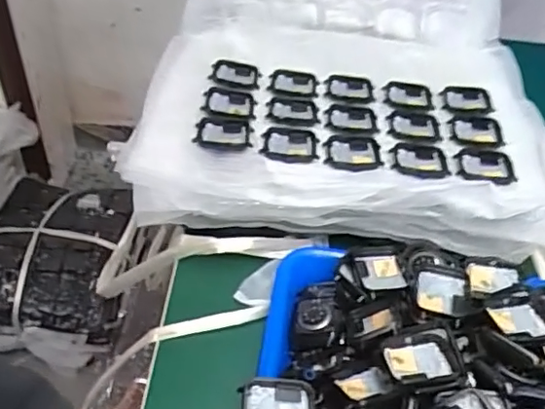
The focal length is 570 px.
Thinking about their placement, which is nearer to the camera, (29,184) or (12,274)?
(12,274)

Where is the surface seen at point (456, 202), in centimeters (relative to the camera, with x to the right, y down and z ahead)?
(14.0, -0.2, 43.6)

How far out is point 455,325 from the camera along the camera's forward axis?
0.374 m

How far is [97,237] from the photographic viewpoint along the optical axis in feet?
3.813

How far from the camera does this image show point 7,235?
1135 mm

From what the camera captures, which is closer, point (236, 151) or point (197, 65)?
point (236, 151)

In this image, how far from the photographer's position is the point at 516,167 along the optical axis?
19.01 inches

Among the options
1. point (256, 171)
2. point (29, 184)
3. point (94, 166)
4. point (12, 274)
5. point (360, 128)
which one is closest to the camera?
point (256, 171)

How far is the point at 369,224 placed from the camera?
0.465 m

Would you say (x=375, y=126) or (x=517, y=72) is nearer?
(x=375, y=126)

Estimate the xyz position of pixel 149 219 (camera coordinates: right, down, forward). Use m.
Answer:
(-0.100, 0.012, 0.465)

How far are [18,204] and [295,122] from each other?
87.8 cm

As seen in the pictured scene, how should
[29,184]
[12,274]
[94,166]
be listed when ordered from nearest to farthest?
[12,274], [29,184], [94,166]

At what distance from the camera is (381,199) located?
1.430ft

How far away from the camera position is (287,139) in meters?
0.489

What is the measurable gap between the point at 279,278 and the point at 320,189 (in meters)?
0.076

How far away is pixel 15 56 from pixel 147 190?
3.138 feet

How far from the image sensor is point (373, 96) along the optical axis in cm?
55.7

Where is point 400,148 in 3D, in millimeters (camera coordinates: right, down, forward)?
(111, -48, 496)

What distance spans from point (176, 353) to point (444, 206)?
0.754ft

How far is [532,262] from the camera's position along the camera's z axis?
46.0 centimetres

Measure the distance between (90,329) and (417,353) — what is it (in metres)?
0.837

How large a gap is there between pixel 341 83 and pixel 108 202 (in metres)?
0.793
